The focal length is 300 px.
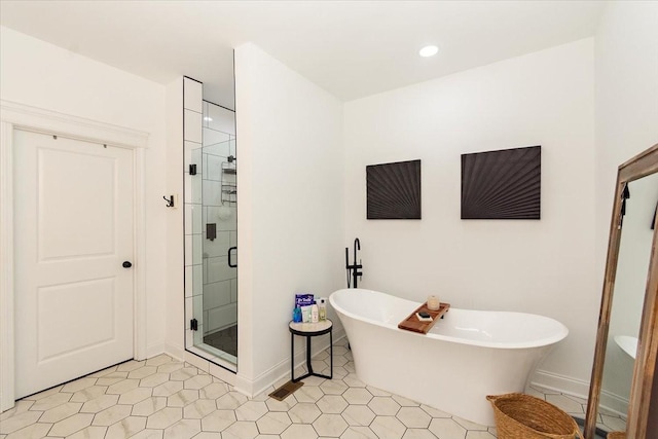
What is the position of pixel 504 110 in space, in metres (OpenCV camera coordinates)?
(1.46, -0.91, 2.51)

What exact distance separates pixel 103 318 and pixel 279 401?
1.73 meters

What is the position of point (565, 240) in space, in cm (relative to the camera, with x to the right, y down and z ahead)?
(179, 16, 228)

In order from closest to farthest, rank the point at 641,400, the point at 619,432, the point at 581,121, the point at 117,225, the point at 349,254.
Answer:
the point at 641,400, the point at 619,432, the point at 581,121, the point at 117,225, the point at 349,254

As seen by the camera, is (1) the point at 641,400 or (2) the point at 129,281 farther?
(2) the point at 129,281

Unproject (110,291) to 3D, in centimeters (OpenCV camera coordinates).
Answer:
(-195, 64, 269)

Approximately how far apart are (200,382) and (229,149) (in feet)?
6.70

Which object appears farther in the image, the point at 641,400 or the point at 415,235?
the point at 415,235

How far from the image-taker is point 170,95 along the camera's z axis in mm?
2949

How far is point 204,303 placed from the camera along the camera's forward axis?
294cm

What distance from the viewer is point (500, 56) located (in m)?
2.44

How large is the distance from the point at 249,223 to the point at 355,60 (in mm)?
1617

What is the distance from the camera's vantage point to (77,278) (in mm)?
2486

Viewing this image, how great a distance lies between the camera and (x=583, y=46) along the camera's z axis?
221 centimetres

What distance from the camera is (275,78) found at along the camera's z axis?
249cm

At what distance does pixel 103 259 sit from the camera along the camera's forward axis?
8.64 feet

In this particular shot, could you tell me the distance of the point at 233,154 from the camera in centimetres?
283

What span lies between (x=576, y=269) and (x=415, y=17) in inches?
84.6

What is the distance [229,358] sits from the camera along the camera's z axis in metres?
2.63

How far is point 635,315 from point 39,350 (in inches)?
144

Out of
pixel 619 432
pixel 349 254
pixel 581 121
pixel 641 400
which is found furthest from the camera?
pixel 349 254

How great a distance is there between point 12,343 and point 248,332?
162 centimetres
